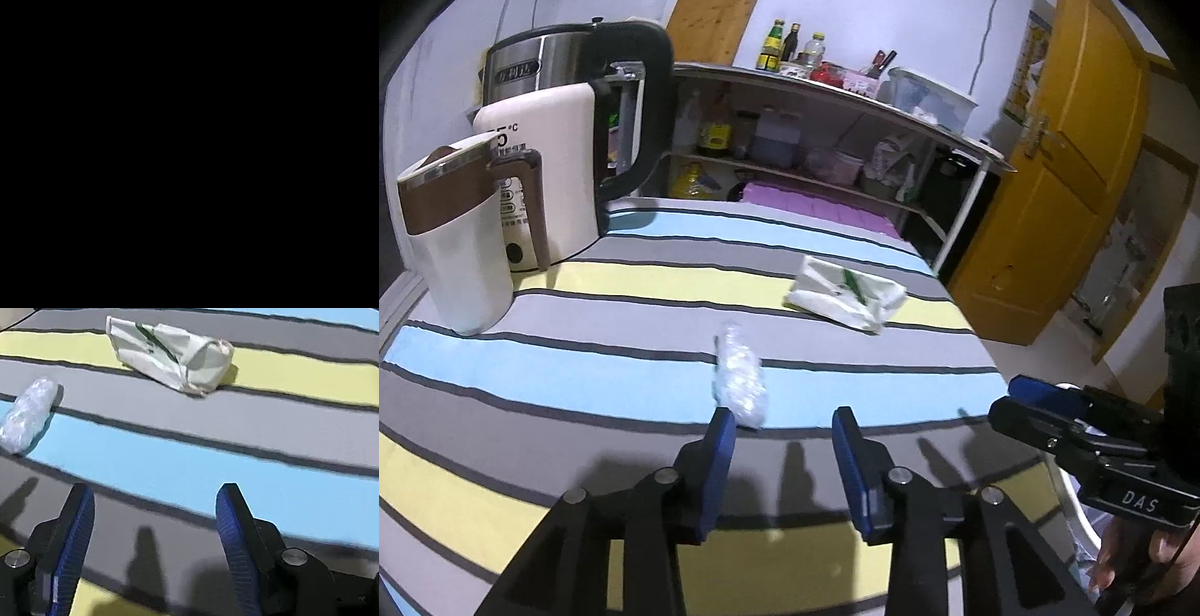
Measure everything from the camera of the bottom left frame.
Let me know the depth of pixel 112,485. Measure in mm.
approximately 205 millimeters
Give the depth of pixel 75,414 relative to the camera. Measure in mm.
approximately 246 millimeters
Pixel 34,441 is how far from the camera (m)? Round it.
approximately 0.24 meters
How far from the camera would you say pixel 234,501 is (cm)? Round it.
approximately 11 centimeters
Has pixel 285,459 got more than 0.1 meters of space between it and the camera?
yes
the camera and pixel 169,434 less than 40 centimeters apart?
yes
